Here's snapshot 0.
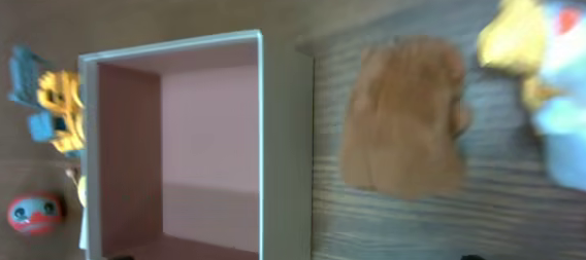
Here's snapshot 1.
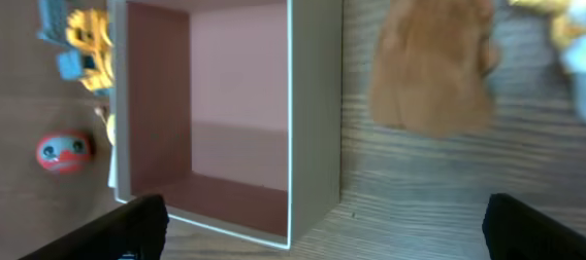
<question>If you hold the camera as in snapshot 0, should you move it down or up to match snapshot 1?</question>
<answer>down</answer>
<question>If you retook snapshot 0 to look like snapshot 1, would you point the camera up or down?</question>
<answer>down</answer>
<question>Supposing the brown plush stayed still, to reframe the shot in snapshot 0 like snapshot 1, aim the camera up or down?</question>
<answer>down</answer>
